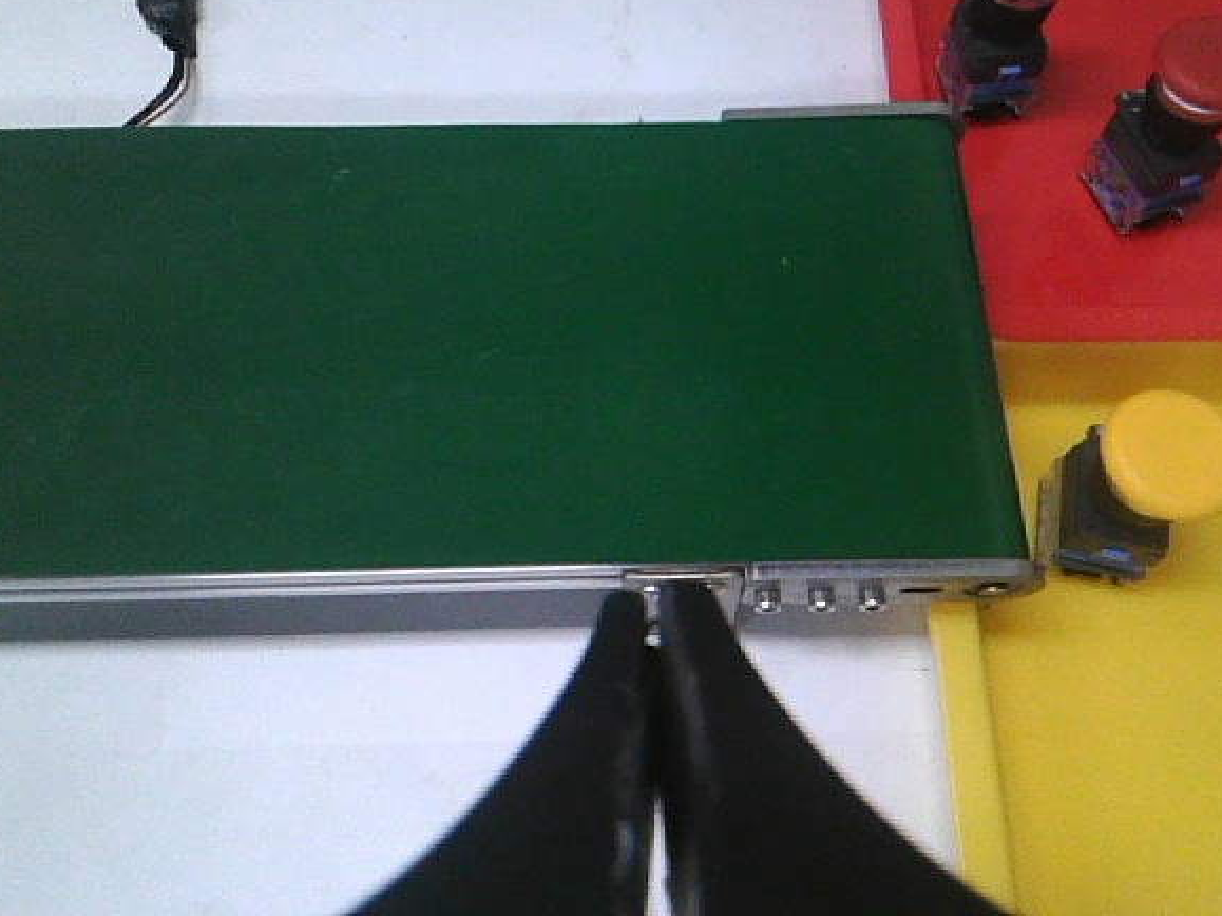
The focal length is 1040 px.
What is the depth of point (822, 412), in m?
0.296
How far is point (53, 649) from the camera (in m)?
0.336
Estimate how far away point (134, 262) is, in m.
0.316
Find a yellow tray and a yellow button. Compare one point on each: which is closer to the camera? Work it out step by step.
Yellow tray: at (1140, 731), depth ≈ 32.1 cm
Yellow button: at (1174, 456), depth ≈ 28.0 cm
Comparison: 28.0 < 32.1
Closer to the camera: yellow button
